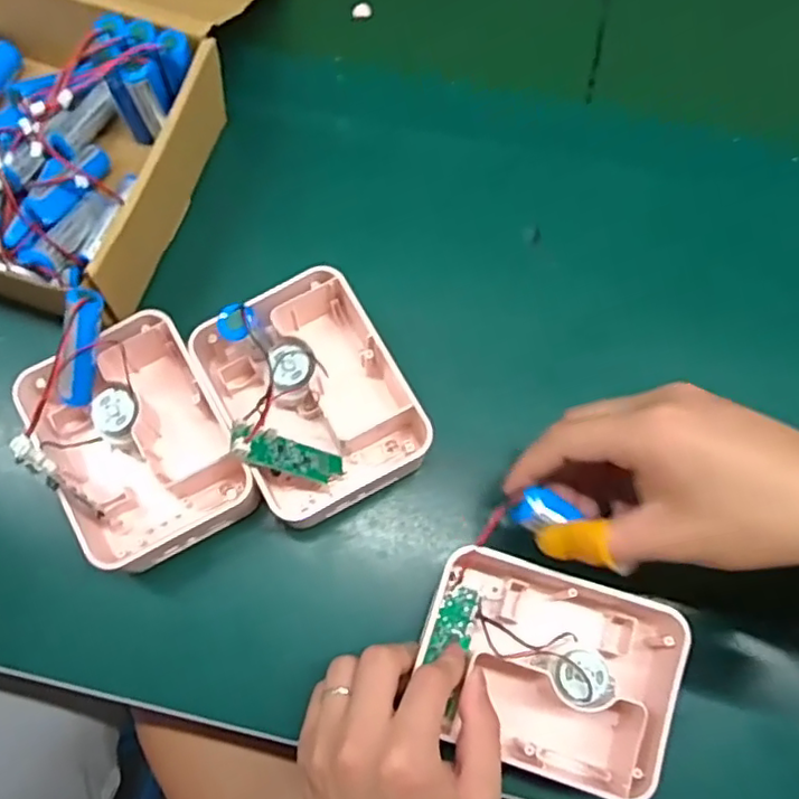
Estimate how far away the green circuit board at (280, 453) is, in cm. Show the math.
Edges: (231, 438), (343, 473)
Actual size ≈ 6.5 cm
Size in pixels = √((343 - 231)² + (473 - 438)²) = 117 px
Focal length ≈ 670 px
Distance = focal length × actual size / size in pixels = 670 × 6.5 / 117 = 37.2 cm
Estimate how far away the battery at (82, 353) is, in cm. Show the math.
Edges: (85, 287), (76, 408)
Actual size ≈ 6.7 cm
Size in pixels = √((85 - 76)² + (408 - 287)²) = 121 px
Distance = focal length × actual size / size in pixels = 670 × 6.7 / 121 = 37.1 cm
